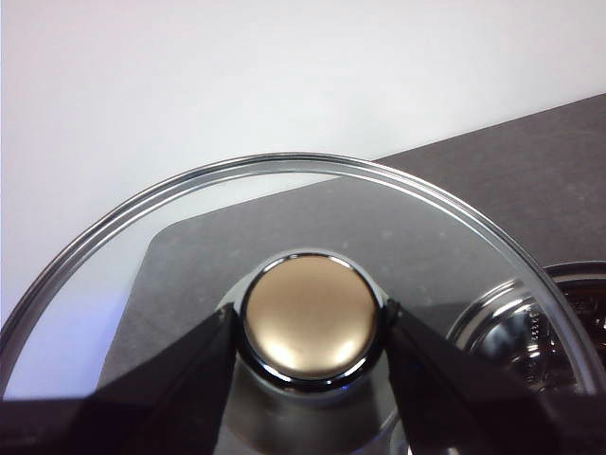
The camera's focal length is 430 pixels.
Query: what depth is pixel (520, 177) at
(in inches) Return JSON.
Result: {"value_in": 25.5}
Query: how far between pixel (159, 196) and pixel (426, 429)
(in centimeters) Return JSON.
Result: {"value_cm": 12.9}
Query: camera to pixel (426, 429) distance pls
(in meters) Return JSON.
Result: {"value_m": 0.095}
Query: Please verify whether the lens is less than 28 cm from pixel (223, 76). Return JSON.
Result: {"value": false}
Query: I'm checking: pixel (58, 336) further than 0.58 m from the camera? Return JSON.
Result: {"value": true}
